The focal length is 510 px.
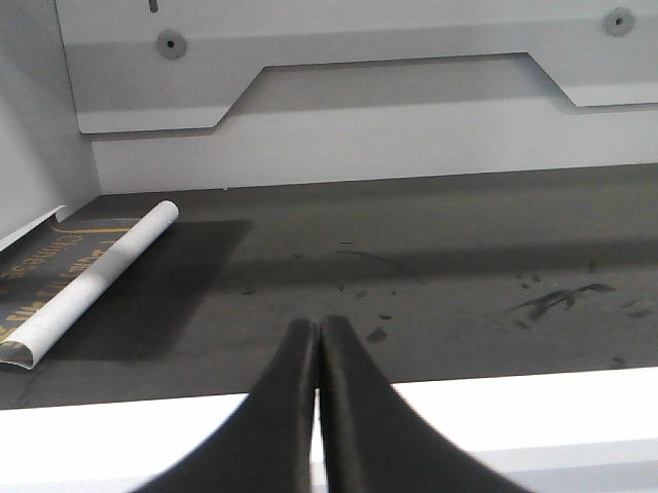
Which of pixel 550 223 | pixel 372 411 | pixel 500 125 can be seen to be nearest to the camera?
pixel 372 411

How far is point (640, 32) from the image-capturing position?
0.957 meters

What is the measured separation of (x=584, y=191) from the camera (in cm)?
88.2

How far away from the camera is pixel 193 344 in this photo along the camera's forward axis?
466mm

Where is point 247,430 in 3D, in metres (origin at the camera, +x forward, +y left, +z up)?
(0.072, 0.010, -0.029)

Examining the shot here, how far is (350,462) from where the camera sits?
0.064 m

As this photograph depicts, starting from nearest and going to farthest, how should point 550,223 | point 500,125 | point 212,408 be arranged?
1. point 212,408
2. point 550,223
3. point 500,125

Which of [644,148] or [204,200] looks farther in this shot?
[644,148]

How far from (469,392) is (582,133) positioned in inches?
34.06

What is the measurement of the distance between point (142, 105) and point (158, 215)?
1.058 feet

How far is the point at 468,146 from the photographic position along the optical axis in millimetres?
1038

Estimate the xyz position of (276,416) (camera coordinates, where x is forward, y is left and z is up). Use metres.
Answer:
(0.076, 0.006, -0.028)

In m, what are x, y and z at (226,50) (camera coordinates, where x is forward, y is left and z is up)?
(0.942, 0.167, 0.330)

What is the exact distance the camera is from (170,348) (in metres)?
0.460

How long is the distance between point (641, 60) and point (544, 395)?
898 mm

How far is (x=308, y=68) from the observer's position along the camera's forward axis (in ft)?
3.186

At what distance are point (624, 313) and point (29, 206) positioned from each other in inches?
31.73

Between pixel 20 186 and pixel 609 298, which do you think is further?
pixel 20 186

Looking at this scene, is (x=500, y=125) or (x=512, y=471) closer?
(x=512, y=471)

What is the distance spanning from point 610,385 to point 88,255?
0.631m

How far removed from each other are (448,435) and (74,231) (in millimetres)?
682

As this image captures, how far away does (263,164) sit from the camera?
1.039 meters

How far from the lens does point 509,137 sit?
1.032 metres
